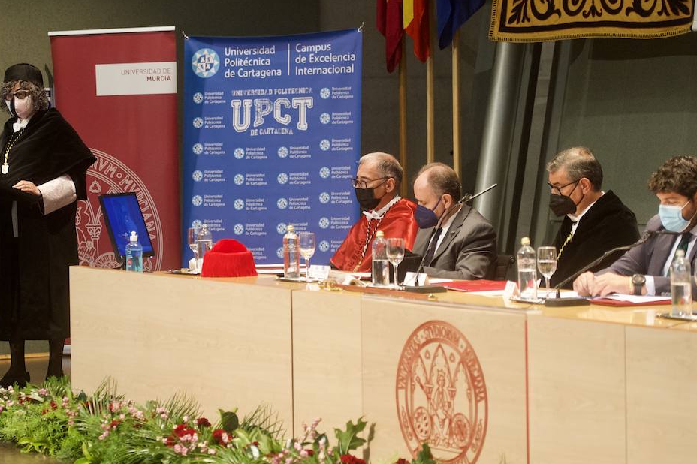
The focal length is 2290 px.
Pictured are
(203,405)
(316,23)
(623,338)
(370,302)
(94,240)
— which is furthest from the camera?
(316,23)

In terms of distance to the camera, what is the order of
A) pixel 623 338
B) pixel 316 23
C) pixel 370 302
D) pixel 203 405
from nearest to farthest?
1. pixel 623 338
2. pixel 370 302
3. pixel 203 405
4. pixel 316 23

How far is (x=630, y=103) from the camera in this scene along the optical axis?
14.0 m

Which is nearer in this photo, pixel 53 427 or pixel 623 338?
pixel 623 338

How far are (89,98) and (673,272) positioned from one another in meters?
8.09

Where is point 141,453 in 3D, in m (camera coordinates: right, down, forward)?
(-0.66, 0.71, 7.31)

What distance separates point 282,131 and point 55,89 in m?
1.37

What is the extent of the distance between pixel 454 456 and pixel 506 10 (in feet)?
24.2

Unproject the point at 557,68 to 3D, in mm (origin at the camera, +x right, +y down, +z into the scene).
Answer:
(1351, -1056, 14786)

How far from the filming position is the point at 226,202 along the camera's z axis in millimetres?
13173

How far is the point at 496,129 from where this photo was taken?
1523 cm

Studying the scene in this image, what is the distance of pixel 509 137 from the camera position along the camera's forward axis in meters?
15.1

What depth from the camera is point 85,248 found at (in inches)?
513

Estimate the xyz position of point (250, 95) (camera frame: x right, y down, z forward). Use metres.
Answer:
(-0.56, -0.78, 13.04)

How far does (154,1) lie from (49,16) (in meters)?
0.78

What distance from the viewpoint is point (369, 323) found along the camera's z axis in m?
6.47

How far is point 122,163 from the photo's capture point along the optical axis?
43.4ft

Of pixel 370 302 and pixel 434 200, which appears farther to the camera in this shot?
pixel 434 200

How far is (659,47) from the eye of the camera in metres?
13.8

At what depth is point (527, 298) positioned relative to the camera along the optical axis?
6.30 metres

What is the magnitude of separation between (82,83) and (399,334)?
721 centimetres

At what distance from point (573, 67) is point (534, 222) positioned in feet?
3.34

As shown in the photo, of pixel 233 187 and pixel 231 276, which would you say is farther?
pixel 233 187
